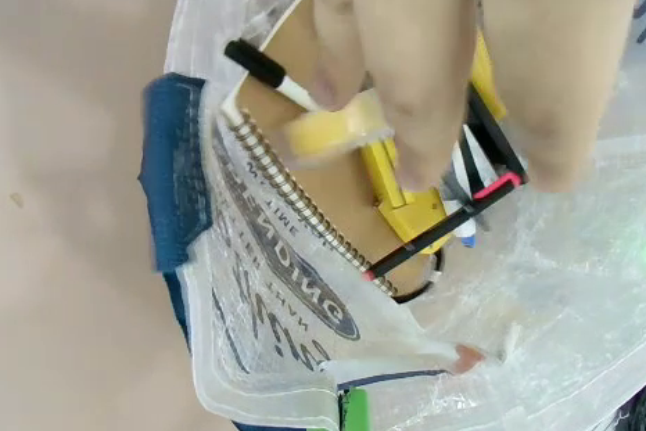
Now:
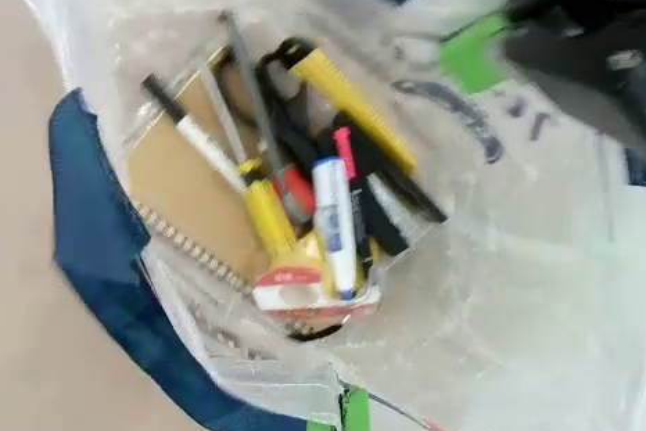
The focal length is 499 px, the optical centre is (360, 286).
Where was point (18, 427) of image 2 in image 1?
[16, 314]
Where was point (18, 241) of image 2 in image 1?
[62, 111]
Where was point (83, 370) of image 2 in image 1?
[102, 262]
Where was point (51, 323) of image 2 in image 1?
[78, 204]
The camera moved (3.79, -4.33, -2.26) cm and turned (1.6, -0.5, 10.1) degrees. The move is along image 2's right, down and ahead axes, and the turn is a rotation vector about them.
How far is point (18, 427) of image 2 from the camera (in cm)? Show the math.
In image 1: (16, 314)
Lens distortion: too large to triangulate
Depth ≈ 34.1 cm
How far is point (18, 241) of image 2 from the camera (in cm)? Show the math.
In image 1: (62, 111)
Lens distortion: too large to triangulate
Depth ≈ 32.5 cm
